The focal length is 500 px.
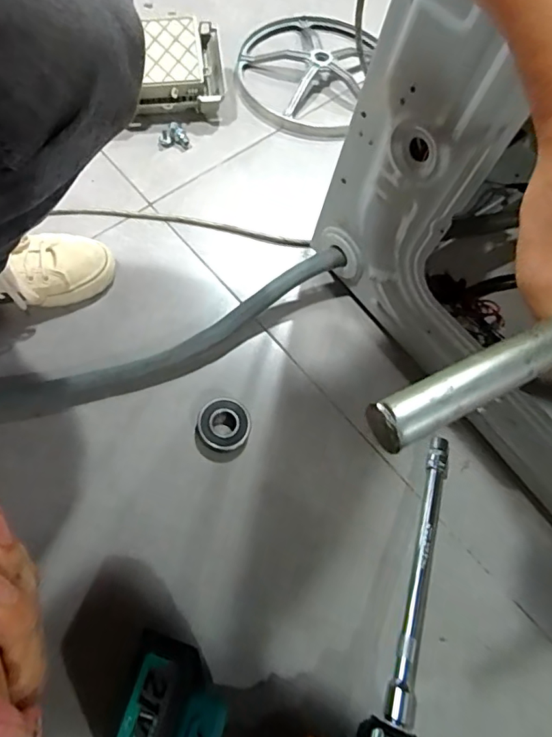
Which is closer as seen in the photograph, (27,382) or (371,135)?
(371,135)

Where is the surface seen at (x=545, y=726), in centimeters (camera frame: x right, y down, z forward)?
(24.0, 32.2, 53.5)

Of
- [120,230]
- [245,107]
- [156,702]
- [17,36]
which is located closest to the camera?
[17,36]

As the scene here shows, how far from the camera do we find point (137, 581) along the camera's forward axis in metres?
0.521

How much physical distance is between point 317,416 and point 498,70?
0.394 meters

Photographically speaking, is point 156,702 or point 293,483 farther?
point 293,483

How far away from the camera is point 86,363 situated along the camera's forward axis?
589mm

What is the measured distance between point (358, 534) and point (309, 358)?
0.678 ft

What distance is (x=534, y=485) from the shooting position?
574 mm

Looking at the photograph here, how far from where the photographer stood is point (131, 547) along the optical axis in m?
0.526

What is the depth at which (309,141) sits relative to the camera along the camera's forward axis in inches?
30.25

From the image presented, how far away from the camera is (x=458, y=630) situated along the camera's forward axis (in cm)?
55.9

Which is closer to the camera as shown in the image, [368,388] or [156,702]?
[156,702]

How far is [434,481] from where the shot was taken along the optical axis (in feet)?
1.929

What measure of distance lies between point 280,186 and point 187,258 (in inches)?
7.39

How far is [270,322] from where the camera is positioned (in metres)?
0.648

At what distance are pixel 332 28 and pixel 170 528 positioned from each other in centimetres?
86.4

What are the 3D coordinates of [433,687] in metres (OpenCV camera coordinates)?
(0.142, 0.295, 0.535)

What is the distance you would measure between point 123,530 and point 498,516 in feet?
1.338

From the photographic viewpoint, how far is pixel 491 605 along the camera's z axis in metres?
0.573

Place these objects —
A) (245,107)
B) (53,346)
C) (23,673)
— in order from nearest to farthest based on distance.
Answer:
(23,673) < (53,346) < (245,107)

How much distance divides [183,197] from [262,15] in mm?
443

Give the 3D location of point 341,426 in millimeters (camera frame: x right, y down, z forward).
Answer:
(69, 60, 612)
